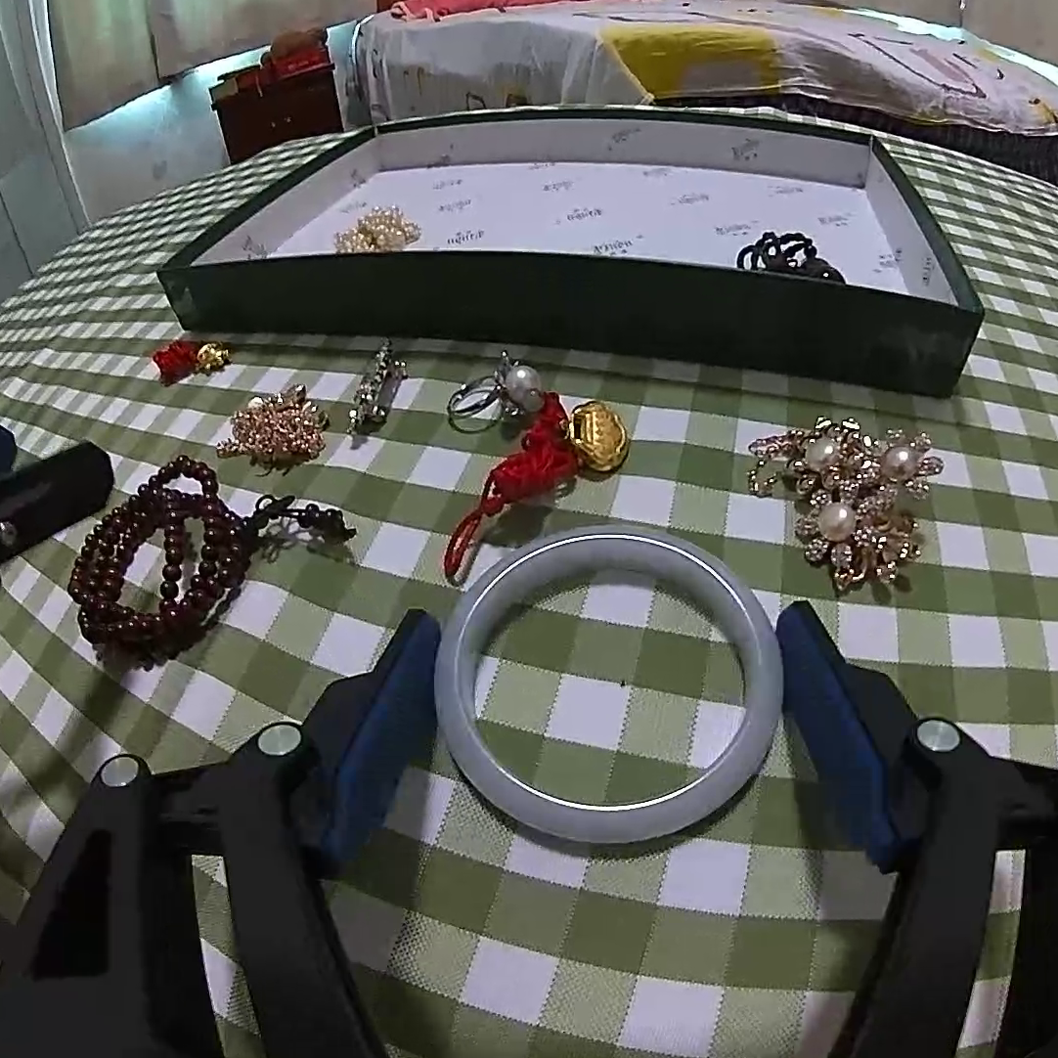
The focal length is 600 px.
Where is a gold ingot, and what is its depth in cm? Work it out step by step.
Position in the image: (597, 434)
Opposite edges: (583, 405), (615, 470)
Size in the image = √((615 - 583)² + (470 - 405)²) = 72 px
Actual size ≈ 2.0 cm
Distance from the camera = focal length × actual size / size in the image = 600 × 2.0 / 72 = 16.7 cm
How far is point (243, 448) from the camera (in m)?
0.170
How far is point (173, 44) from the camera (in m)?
1.349
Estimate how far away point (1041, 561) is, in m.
0.129
